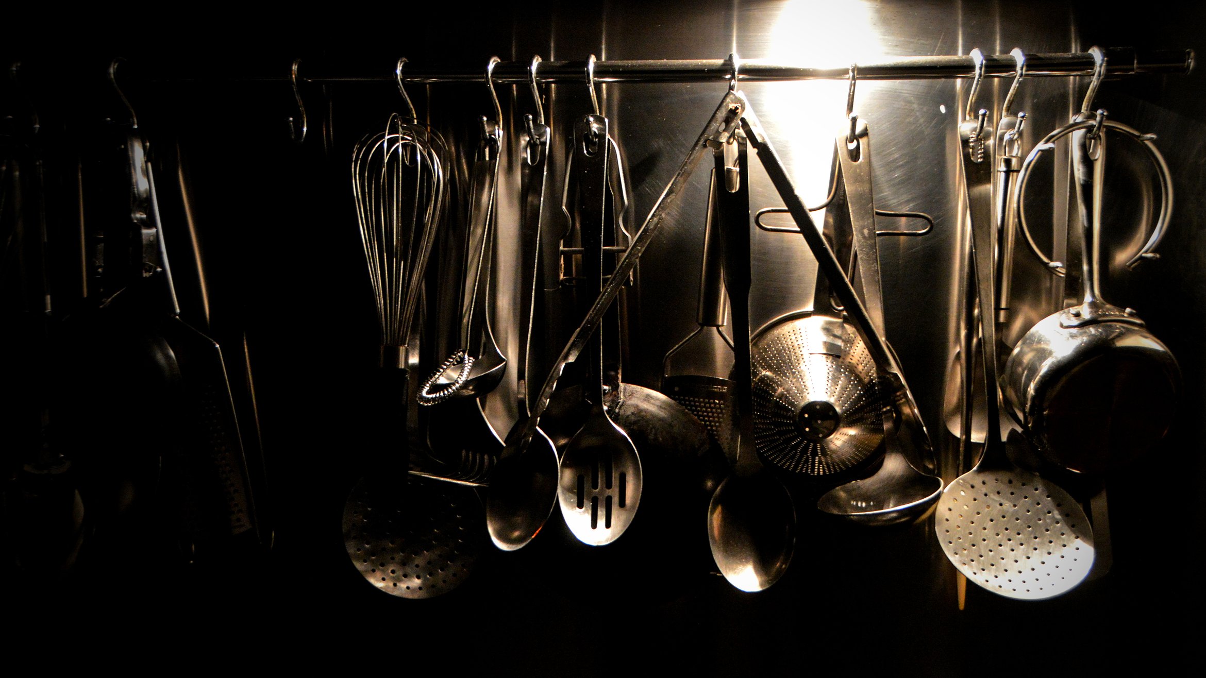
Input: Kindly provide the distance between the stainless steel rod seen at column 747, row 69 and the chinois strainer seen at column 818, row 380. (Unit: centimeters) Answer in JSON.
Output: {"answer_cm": 28.3}
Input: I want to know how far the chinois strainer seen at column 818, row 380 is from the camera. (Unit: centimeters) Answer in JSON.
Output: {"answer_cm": 75.4}
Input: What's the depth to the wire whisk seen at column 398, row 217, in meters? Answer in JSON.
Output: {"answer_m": 0.750}
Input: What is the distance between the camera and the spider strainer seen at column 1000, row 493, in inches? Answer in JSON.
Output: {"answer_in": 28.9}
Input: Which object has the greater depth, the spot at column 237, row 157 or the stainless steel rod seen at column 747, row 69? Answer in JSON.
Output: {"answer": "spot at column 237, row 157"}
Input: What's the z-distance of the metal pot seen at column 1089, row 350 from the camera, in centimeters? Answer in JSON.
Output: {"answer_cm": 69.1}
